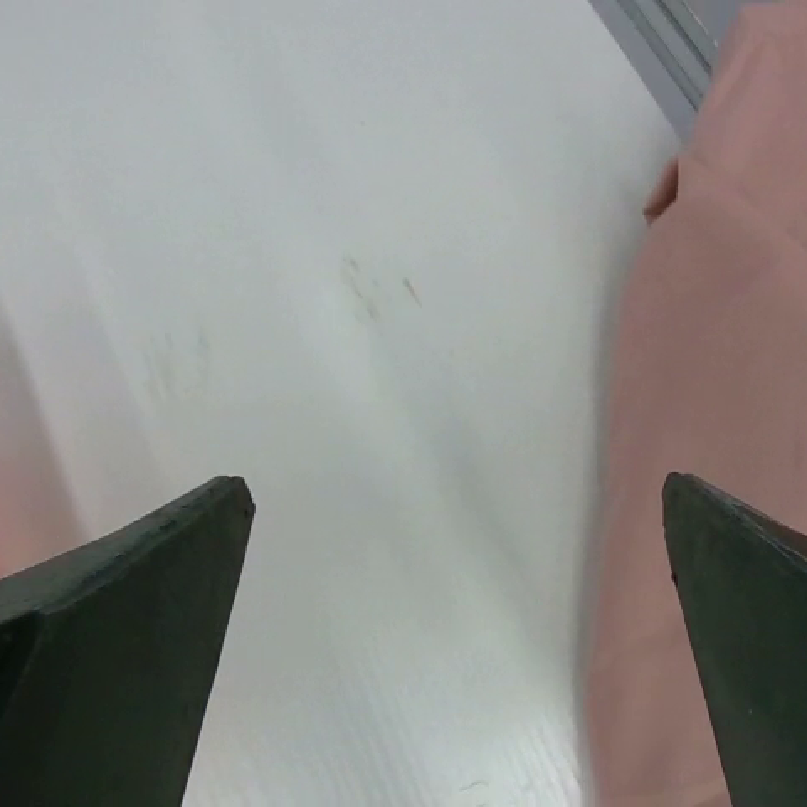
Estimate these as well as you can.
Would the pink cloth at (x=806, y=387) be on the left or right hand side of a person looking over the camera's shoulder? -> Right
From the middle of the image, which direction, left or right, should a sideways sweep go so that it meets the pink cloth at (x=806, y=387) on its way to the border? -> Right
